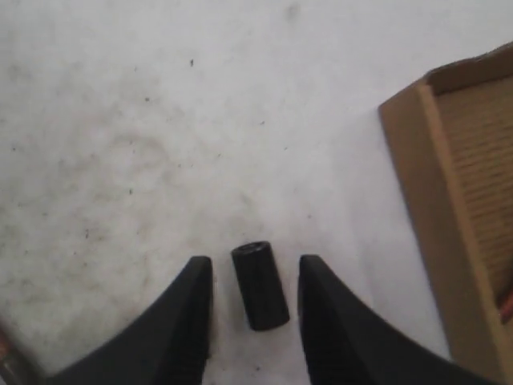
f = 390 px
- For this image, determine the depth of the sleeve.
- 6.1 inches
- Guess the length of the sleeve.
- 1.4 inches
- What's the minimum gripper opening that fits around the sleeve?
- 0.7 inches
